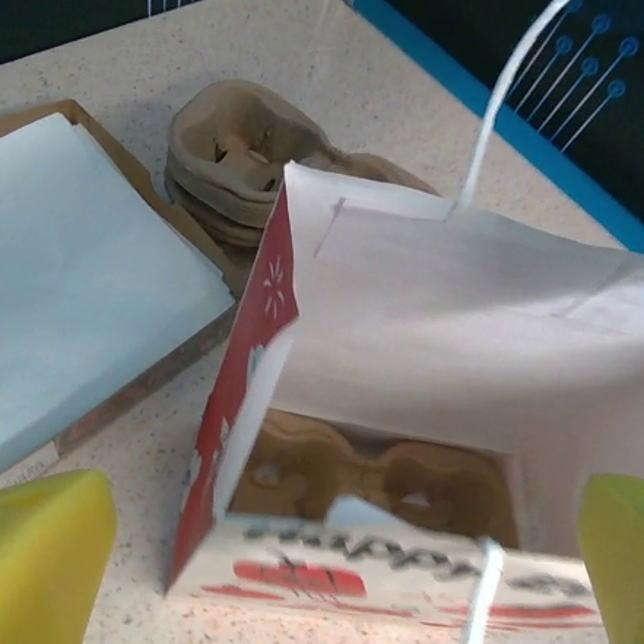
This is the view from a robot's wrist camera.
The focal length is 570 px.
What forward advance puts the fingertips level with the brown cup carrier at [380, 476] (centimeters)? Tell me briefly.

That'd be 20.5 centimetres.

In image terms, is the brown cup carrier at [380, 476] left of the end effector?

No.

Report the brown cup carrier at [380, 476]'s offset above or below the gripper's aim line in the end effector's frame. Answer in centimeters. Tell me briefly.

The gripper should go 19.9 centimetres down.

